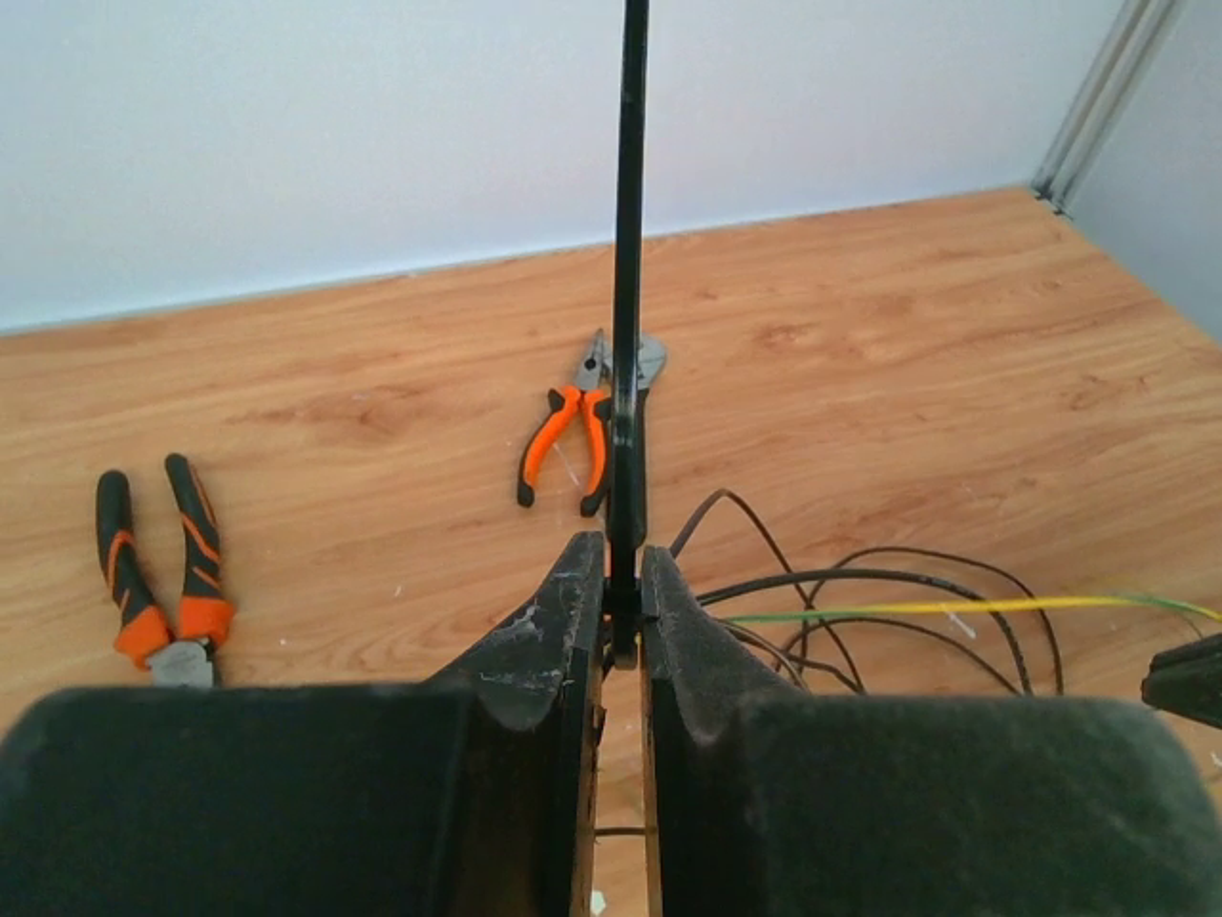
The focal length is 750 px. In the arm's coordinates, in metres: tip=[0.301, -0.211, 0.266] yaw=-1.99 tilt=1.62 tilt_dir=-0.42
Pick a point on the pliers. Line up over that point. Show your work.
Pliers: pixel (180, 658)
Going straight down, the gripper lands at: (598, 883)
Offset right in the picture ≈ -0.214 m
Offset up in the picture ≈ 0.087 m
Picture right, in the arm's axes = (cos(yaw), sin(yaw)) = (cos(-1.99), sin(-1.99)) = (-0.407, -0.913)
Picture up, in the arm's axes = (-sin(yaw), cos(yaw)) = (0.913, -0.407)
Move = offset right * picture right + offset up * picture up = -0.214 * (-0.407, -0.913) + 0.087 * (0.913, -0.407) = (0.167, 0.160) m
Goal = tip + move = (0.301, -0.211) + (0.167, 0.160) = (0.468, -0.051) m
Distance to move = sqrt(0.167^2 + 0.160^2) = 0.231 m
Already lined up (within 0.02 m)? 0.231 >= 0.02, so no
